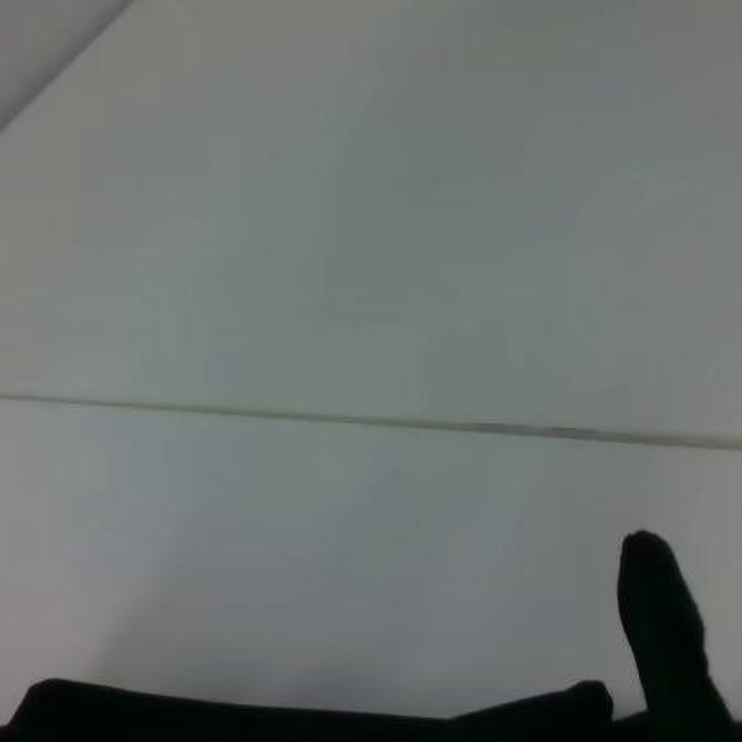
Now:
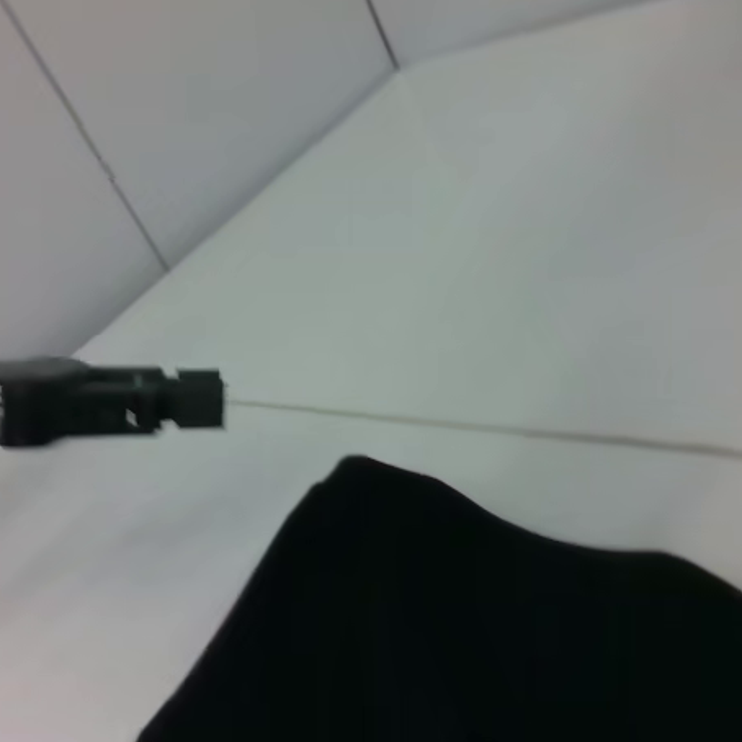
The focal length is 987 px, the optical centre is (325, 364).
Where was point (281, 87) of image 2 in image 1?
out of view
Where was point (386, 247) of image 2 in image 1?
[170, 187]
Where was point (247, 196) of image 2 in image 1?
out of view
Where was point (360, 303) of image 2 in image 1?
[146, 259]
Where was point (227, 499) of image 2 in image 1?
[1, 532]
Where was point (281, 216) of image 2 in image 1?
[39, 150]
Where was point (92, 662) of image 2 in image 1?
out of view
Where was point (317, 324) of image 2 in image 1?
[97, 288]
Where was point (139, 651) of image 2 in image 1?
out of view
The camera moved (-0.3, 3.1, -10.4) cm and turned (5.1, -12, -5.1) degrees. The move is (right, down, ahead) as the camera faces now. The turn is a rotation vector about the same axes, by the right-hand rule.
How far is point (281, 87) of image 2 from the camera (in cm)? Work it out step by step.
Match in image 1: out of view, so can't triangulate
Depth ≈ 106.5 cm
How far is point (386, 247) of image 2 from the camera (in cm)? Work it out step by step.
Match in image 1: (170, 187)
Lens distortion: small
Corrected for the turn = (170, 187) rotated by (-5.1, 12, 5.1) degrees = (391, 274)
Shift in y = 274 - 247 = 27 px
Pixels from centre = 274 - 364 = -90 px
Depth = (focal length × move down - pixels from centre × move ahead) / shift = (987 × 3.1 - (-90) × (-10.4)) / 27 = (3059.7 - 936) / 27 = 2123.7 / 27 = 78.7 cm
